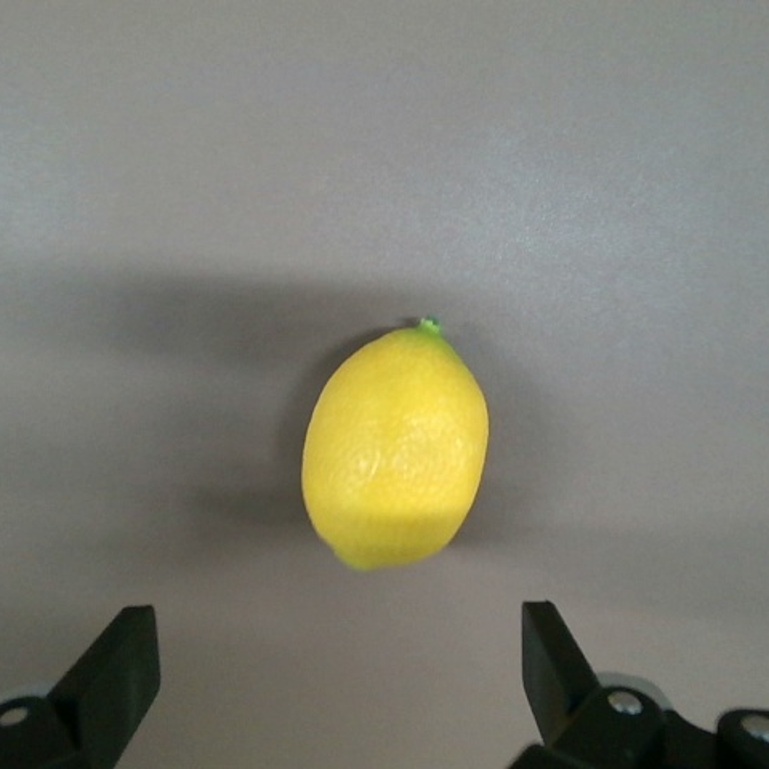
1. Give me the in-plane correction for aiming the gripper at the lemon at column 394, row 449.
Right by 1.6 cm, up by 3.3 cm.
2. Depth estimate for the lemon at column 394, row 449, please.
21.2 cm.
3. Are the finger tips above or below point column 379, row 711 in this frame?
Above.
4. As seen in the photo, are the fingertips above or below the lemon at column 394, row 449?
Below.
